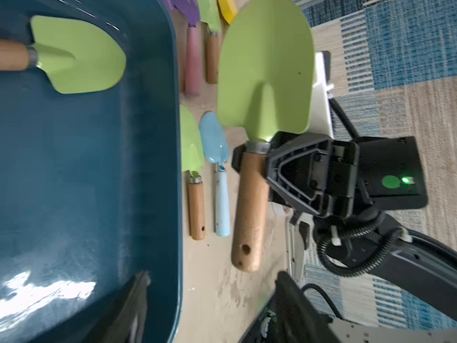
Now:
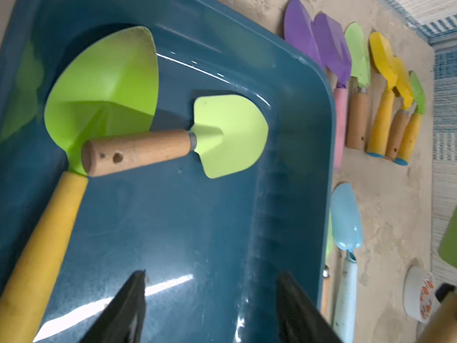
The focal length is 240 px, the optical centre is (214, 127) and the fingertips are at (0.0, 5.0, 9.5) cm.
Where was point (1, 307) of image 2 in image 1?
out of view
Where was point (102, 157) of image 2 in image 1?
out of view
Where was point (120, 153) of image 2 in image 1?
out of view
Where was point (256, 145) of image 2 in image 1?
[114, 70]
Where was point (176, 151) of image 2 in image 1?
[10, 58]
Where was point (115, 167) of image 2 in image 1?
out of view
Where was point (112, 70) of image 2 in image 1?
out of view
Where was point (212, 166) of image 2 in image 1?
[64, 83]
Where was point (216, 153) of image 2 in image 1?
[67, 73]
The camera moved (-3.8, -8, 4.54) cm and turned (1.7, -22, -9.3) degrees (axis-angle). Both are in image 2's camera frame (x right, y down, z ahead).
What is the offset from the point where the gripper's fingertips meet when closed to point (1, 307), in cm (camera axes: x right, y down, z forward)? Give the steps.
In image 1: out of view, so can't triangulate
Depth by eye: about 12.9 cm
Right of the camera: about -11.4 cm
Down from the camera: about 9.1 cm
From the fingertips = (right, down, depth) - fingertips = (-11.4, 9.1, 12.9) - (0.0, 5.0, 9.5) = (-11.4, 4.1, 3.4) cm
Between the fingers? no
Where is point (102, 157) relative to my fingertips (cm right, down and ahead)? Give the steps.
In image 1: out of view, so can't triangulate
Depth by eye: about 14.4 cm
Right of the camera = (x - centre x) * depth / focal length = (102 - 214) * 14.4 / 240 = -6.7 cm
Down from the camera = (y - centre y) * depth / focal length = (157 - 127) * 14.4 / 240 = 1.8 cm
From the fingertips = (right, down, depth) - fingertips = (-6.7, 1.8, 14.4) - (0.0, 5.0, 9.5) = (-6.7, -3.2, 4.9) cm
Between the fingers? no
